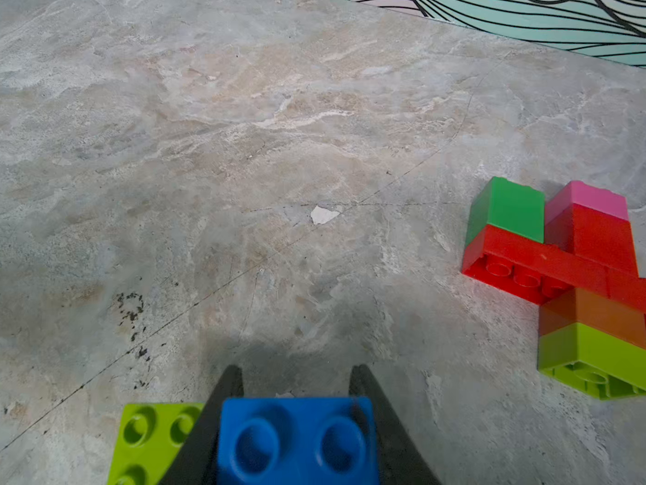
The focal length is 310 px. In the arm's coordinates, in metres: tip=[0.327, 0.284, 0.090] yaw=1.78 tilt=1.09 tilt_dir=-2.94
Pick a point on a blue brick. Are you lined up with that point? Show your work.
Blue brick: pixel (286, 441)
Where the gripper would land if lowered straight down: (289, 410)
Error right in the picture ≈ -0.002 m
Error up in the picture ≈ -0.015 m
Picture right, in the arm's axes = (cos(yaw), sin(yaw)) = (cos(1.78), sin(1.78)) = (-0.208, 0.978)
Picture up, in the arm's axes = (-sin(yaw), cos(yaw)) = (-0.978, -0.208)
Move = error right × picture right + error up × picture up = -0.002 × (-0.208, 0.978) + (-0.015) × (-0.978, -0.208) = (0.015, 0.001) m
New position = tip + move = (0.327, 0.284) + (0.015, 0.001) = (0.342, 0.285) m
Length of the move = √(0.015² + 0.001²) = 0.015 m
Lined up (within 0.02 m)? 0.015 < 0.02, so yes
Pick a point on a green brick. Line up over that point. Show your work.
Green brick: pixel (596, 363)
Where the gripper would land if lowered straight down: (289, 410)
Error right in the picture ≈ 0.152 m
Error up in the picture ≈ 0.018 m
Picture right, in the arm's axes = (cos(yaw), sin(yaw)) = (cos(1.78), sin(1.78)) = (-0.208, 0.978)
Picture up, in the arm's axes = (-sin(yaw), cos(yaw)) = (-0.978, -0.208)
Move = error right × picture right + error up × picture up = 0.152 × (-0.208, 0.978) + 0.018 × (-0.978, -0.208) = (-0.049, 0.145) m
New position = tip + move = (0.327, 0.284) + (-0.049, 0.145) = (0.278, 0.429) m
Length of the move = √((-0.049)² + 0.145²) = 0.153 m
Lined up before the move (within 0.02 m)? 0.153 ≥ 0.02, so no
